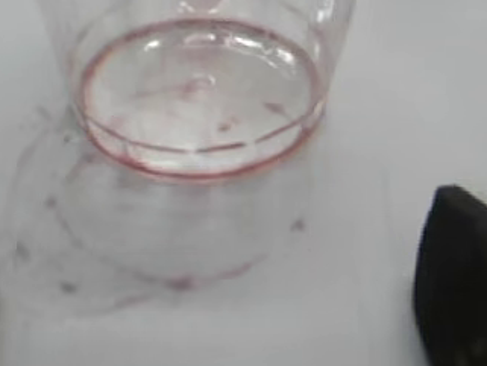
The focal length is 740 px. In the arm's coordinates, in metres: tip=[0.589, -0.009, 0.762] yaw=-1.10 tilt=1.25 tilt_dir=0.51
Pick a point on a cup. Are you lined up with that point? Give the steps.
Cup: at (196, 52)
Where the gripper would land, going straight down: (210, 278)
Offset right in the image ≈ -0.002 m
Offset up in the image ≈ 0.056 m
Image right, in the arm's axes = (cos(yaw), sin(yaw)) = (cos(-1.10), sin(-1.10)) = (0.454, -0.891)
Image up, in the arm's axes = (-sin(yaw), cos(yaw)) = (0.891, 0.454)
Move = offset right · image right + offset up · image up = -0.002 · (0.454, -0.891) + 0.056 · (0.891, 0.454) = (0.049, 0.027) m
Goal = tip + move = (0.589, -0.009) + (0.049, 0.027) = (0.638, 0.018) m
Distance to move = √(0.049² + 0.027²) = 0.056 m
Lined up (within 0.02 m)? 0.056 ≥ 0.02, so no
